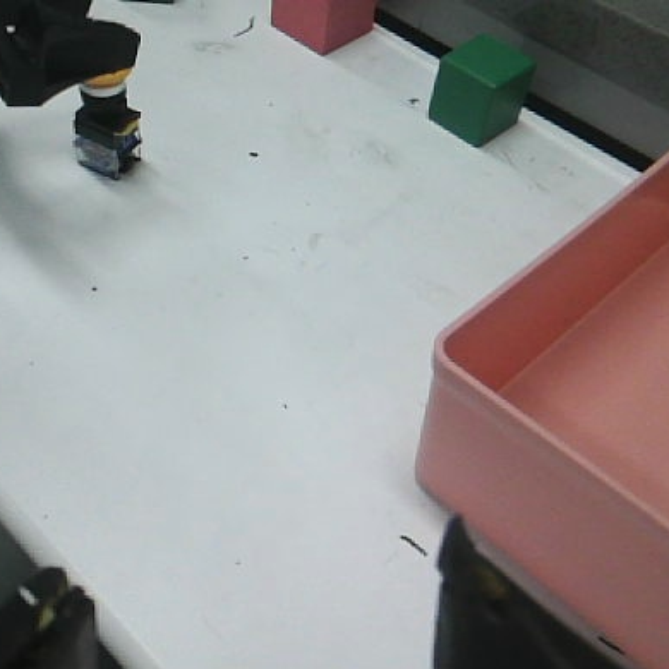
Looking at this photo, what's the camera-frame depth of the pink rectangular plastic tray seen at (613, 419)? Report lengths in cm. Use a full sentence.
In this image, the depth of the pink rectangular plastic tray seen at (613, 419) is roughly 45.7 cm.
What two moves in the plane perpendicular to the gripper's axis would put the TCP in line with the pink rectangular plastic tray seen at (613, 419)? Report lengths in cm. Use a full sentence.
Aligning the claw with the pink rectangular plastic tray seen at (613, 419) in the gripper's frame takes 19.3 cm to the right and 10.3 cm down.
